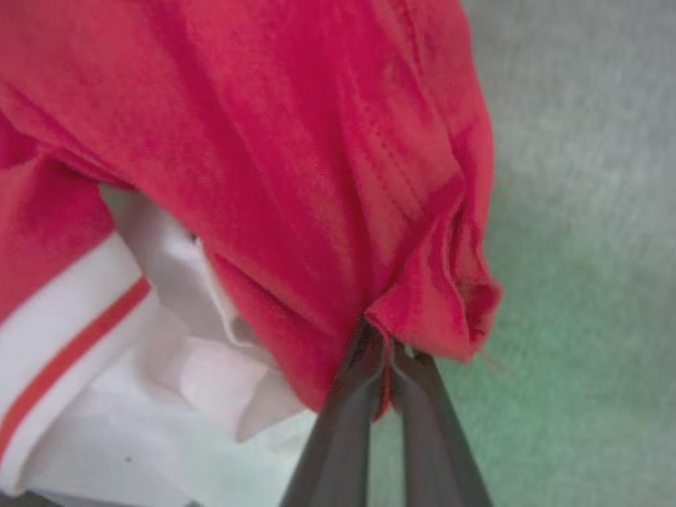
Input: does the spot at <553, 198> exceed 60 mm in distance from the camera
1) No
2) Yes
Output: 2)
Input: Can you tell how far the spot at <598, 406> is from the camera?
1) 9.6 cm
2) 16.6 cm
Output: 1)
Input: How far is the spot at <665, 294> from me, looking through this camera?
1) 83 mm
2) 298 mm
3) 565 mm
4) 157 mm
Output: 1)
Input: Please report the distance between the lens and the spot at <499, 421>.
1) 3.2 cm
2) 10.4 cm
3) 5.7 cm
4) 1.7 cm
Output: 2)
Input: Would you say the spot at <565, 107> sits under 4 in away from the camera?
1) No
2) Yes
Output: 2)
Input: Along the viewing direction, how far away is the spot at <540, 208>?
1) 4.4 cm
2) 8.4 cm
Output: 2)
